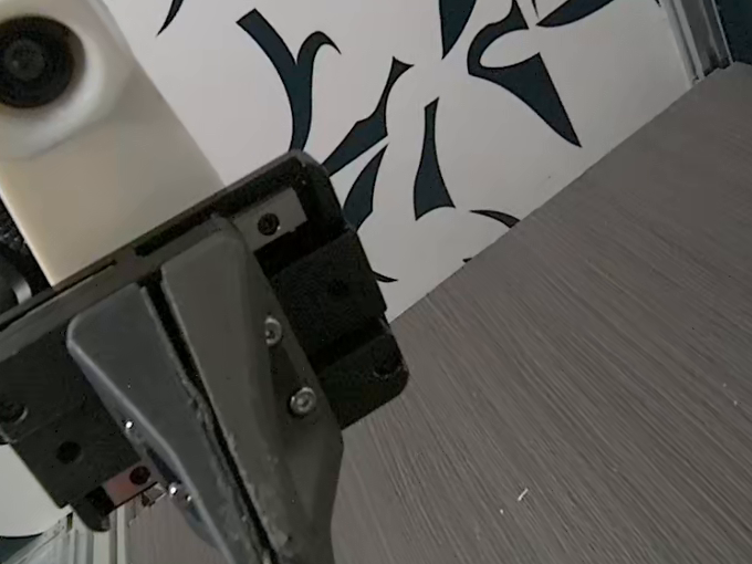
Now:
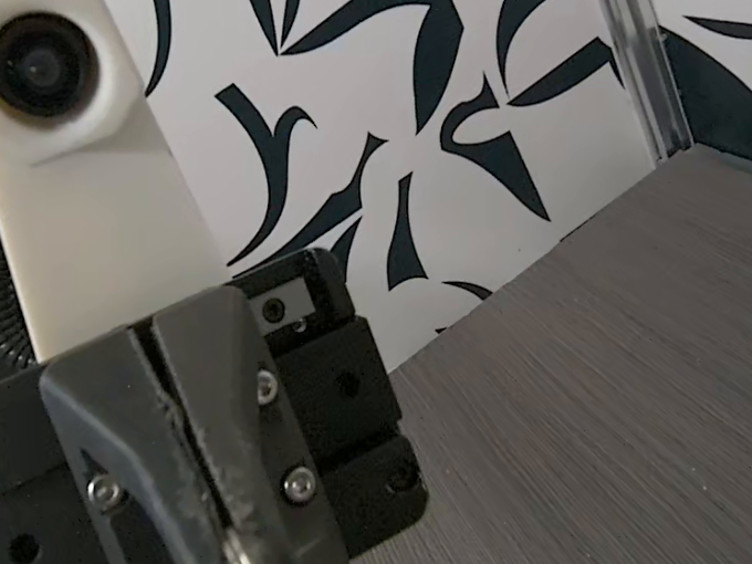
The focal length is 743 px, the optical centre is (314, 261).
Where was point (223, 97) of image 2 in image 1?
[245, 23]
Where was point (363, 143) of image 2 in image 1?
[388, 68]
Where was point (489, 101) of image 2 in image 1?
[517, 22]
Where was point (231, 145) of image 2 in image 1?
[253, 73]
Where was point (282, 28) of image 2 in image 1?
out of view
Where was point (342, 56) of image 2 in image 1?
out of view
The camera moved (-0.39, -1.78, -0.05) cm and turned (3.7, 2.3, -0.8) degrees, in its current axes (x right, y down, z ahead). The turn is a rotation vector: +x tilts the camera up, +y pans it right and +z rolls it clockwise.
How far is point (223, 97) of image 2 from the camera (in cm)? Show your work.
Same point in image 1: (245, 23)
Lens distortion: small, but non-square pixels can throw off triangulation
Depth by eye: about 65.9 cm
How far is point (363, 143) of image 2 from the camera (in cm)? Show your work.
Same point in image 1: (388, 68)
Lens distortion: small, but non-square pixels can throw off triangulation
Depth by eye: about 71.0 cm
